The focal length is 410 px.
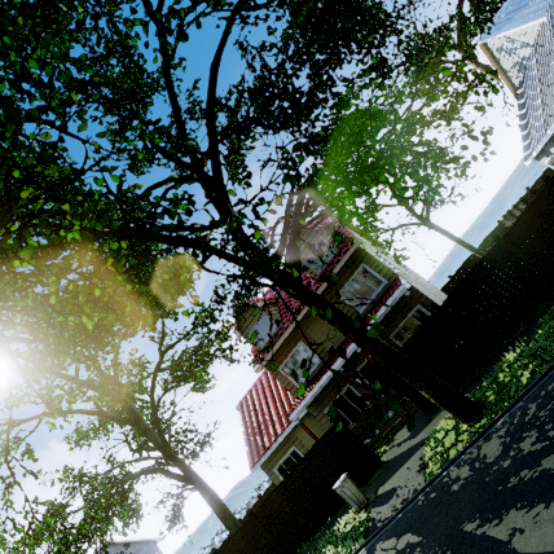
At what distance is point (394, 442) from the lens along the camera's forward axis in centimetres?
1633

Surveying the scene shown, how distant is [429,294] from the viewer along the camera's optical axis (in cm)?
2040

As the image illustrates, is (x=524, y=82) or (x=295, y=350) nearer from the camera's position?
(x=295, y=350)

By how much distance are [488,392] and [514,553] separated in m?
6.28

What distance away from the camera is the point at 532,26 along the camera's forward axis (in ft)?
69.2

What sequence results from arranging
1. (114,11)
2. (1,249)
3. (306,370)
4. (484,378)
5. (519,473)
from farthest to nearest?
1. (114,11)
2. (484,378)
3. (519,473)
4. (1,249)
5. (306,370)

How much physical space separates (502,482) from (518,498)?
2.73ft

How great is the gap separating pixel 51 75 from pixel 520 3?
25.9 meters

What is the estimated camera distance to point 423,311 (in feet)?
63.4

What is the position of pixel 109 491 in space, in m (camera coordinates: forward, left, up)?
(19.44, 8.09, -10.16)

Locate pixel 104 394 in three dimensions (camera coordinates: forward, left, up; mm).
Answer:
(19458, 8436, -5620)

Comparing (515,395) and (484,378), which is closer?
(515,395)

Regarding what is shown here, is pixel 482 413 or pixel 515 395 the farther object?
pixel 482 413

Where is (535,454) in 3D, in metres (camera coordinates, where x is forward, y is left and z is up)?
(7.19, -3.99, -2.77)

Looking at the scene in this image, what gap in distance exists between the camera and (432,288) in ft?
81.5

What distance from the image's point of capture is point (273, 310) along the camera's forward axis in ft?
74.0

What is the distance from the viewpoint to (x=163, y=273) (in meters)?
8.54

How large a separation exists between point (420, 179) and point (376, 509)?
8.99 meters

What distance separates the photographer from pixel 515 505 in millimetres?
6525

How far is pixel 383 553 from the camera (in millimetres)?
9453

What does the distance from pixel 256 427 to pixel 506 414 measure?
1697 cm

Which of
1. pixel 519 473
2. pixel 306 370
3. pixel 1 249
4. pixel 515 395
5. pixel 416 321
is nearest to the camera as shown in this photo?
pixel 306 370

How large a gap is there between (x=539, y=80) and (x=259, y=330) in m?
19.3
